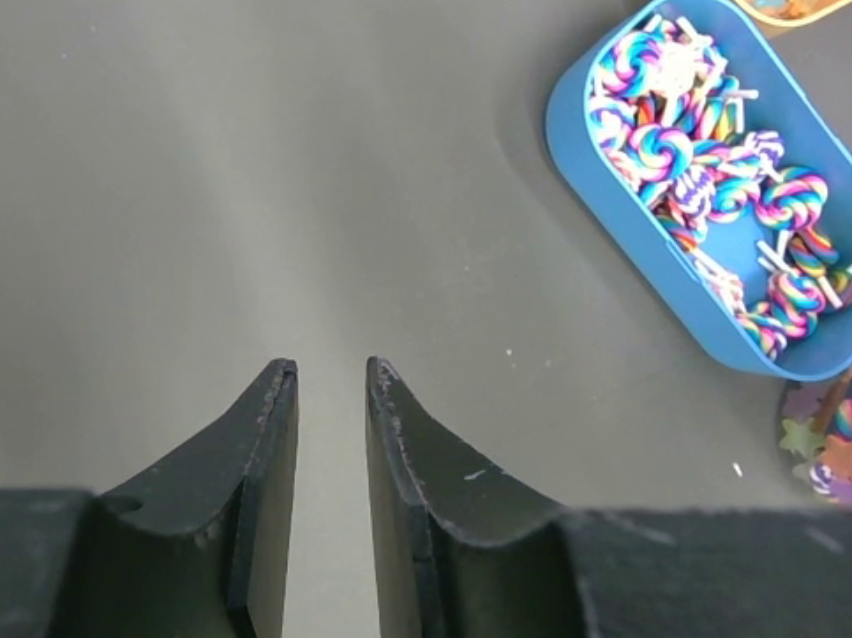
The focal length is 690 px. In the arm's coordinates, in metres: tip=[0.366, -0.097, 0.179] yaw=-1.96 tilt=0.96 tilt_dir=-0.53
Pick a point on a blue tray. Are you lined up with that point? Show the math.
Blue tray: pixel (851, 217)
Spot straight below the gripper: (263, 357)
Offset right in the picture: about 0.286 m
Offset up in the picture: about 0.067 m
Picture right, in the arm's axes = (cos(yaw), sin(yaw)) = (cos(-1.96), sin(-1.96)) = (-0.379, -0.925)
Picture up, in the arm's axes = (-sin(yaw), cos(yaw)) = (0.925, -0.379)
Move = offset right * picture right + offset up * picture up = 0.286 * (-0.379, -0.925) + 0.067 * (0.925, -0.379) = (-0.046, -0.290) m
Target = tip + move = (0.366, -0.097) + (-0.046, -0.290) = (0.320, -0.387) m
Length of the move = sqrt((-0.046)^2 + (-0.290)^2) = 0.294 m
Lined up (within 0.02 m)? 0.294 >= 0.02, so no
